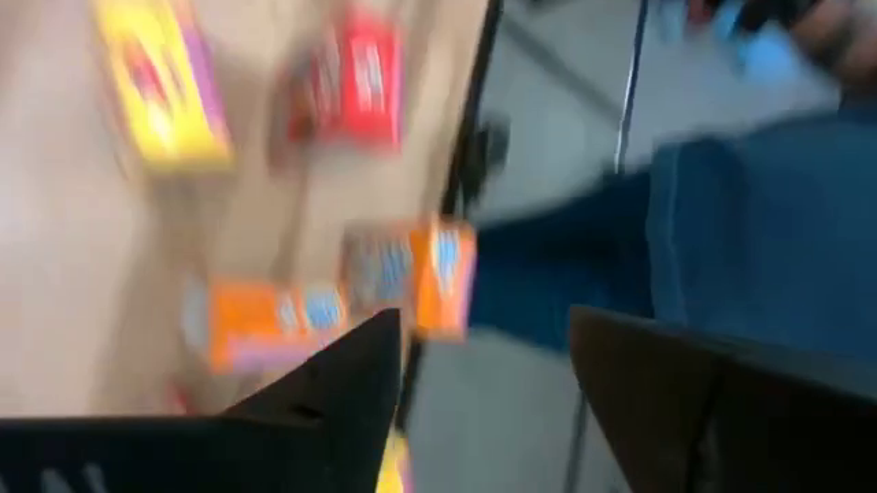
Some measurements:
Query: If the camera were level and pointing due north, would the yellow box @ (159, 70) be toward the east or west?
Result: West
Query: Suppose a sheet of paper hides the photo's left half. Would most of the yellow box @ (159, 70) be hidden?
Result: Yes
